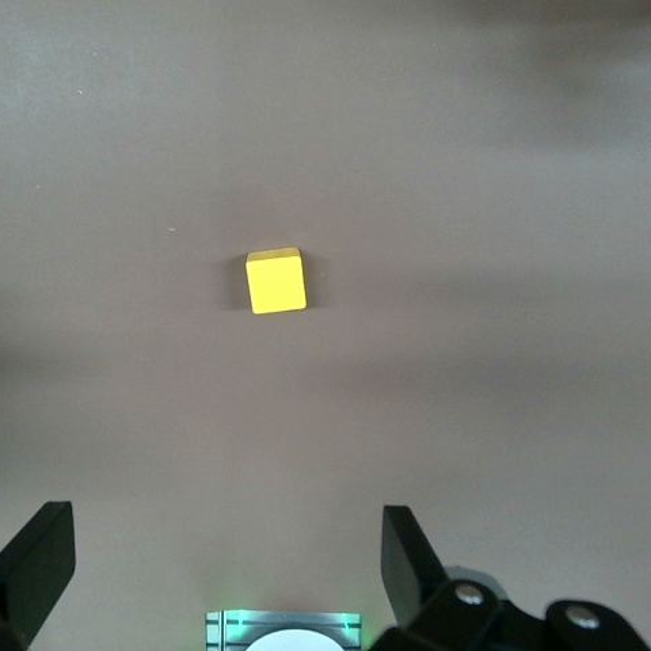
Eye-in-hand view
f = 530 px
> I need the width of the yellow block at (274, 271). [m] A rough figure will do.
0.05m
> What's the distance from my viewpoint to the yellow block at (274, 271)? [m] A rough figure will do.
0.47m
